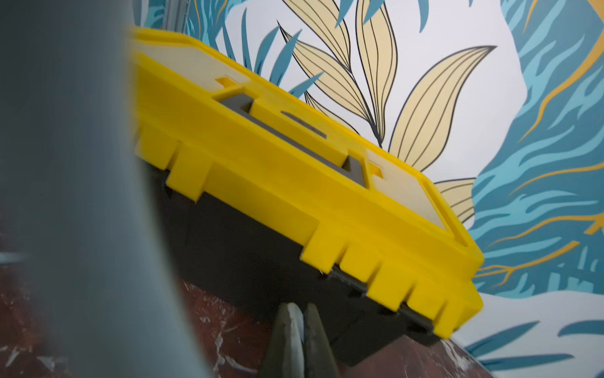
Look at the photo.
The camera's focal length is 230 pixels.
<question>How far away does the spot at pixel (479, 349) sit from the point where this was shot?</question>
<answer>About 39.3 cm.</answer>
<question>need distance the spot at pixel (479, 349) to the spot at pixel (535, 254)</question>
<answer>About 17.9 cm.</answer>
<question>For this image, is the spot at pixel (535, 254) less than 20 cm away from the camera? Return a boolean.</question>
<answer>False</answer>
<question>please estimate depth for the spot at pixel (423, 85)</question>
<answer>About 34.6 cm.</answer>
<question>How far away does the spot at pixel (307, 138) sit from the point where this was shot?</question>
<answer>About 20.2 cm.</answer>
